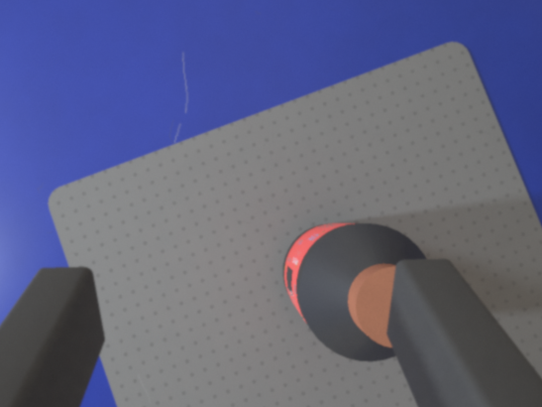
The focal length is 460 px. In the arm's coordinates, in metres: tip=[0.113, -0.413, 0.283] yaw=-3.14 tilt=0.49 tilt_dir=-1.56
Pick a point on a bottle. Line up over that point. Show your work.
Bottle: at (347, 284)
Spot straight below the gripper: (244, 251)
Gap right in the image ≈ 0.043 m
Gap up in the image ≈ -0.008 m
Image right, in the arm's axes = (cos(yaw), sin(yaw)) = (cos(-3.14), sin(-3.14)) = (-1.000, -0.002)
Image up, in the arm's axes = (-sin(yaw), cos(yaw)) = (0.002, -1.000)
Move = gap right × image right + gap up × image up = 0.043 × (-1.000, -0.002) + (-0.008) × (0.002, -1.000) = (-0.043, 0.008) m
Target = tip + move = (0.113, -0.413) + (-0.043, 0.008) = (0.070, -0.405) m
Length of the move = √((-0.043)² + 0.008²) = 0.044 m
Lined up before moving (within 0.02 m)? 0.044 ≥ 0.02, so no
